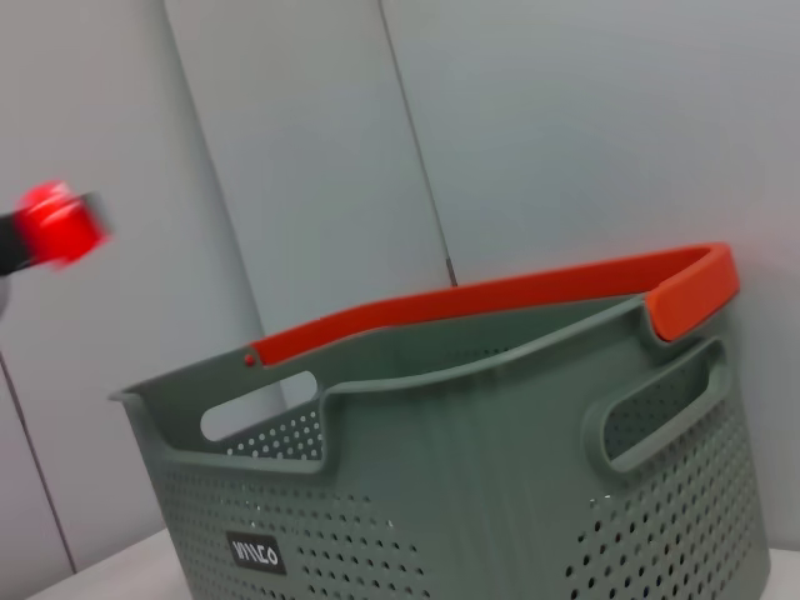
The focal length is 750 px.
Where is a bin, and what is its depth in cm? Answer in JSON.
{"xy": [500, 500], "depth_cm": 29.0}
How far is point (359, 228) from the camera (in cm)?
69.0
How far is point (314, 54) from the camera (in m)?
0.663
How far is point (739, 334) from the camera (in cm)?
43.4
